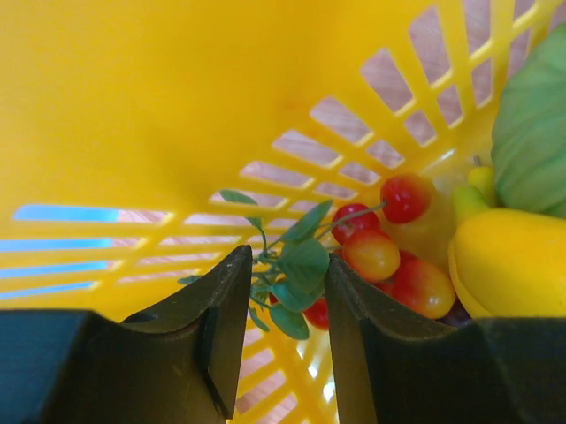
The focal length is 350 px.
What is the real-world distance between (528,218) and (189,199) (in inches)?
4.00

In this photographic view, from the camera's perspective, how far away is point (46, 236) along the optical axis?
91mm

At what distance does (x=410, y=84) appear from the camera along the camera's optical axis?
0.113 metres

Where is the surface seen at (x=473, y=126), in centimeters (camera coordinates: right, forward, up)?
(8.9, 16.5, 4.3)

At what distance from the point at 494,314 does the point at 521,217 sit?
3.0 cm

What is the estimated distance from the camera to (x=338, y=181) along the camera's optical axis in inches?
6.10

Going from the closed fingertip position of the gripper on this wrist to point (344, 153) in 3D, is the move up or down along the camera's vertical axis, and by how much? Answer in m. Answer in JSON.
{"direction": "up", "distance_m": 0.043}

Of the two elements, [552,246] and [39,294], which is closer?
[552,246]

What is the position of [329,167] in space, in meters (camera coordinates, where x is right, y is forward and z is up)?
(0.016, 0.139, 0.019)

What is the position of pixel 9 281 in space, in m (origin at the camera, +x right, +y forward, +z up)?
(-0.082, 0.101, -0.020)

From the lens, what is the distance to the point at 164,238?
0.124m

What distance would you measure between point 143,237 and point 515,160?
0.417ft

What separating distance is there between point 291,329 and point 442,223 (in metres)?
0.094

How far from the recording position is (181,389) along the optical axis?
0.061 metres

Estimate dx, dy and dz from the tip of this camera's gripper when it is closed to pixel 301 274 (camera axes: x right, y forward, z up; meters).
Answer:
(0.006, 0.001, -0.007)

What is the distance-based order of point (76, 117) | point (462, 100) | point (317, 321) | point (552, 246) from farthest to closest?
point (317, 321), point (462, 100), point (552, 246), point (76, 117)

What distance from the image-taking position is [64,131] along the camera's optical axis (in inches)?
2.65

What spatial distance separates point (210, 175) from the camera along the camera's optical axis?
0.103m

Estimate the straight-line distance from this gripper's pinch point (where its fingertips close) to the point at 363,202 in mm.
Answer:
57

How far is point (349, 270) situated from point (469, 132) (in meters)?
0.102

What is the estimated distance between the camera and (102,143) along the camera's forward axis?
0.074 meters

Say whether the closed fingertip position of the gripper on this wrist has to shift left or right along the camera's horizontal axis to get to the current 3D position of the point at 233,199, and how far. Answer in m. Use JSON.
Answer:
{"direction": "left", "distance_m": 0.019}

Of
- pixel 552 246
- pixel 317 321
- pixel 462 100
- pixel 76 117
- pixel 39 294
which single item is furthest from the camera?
pixel 317 321

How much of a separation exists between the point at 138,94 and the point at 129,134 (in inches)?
0.43

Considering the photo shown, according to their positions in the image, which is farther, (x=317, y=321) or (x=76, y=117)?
(x=317, y=321)

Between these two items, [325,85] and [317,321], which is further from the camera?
[317,321]

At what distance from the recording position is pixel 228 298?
95mm
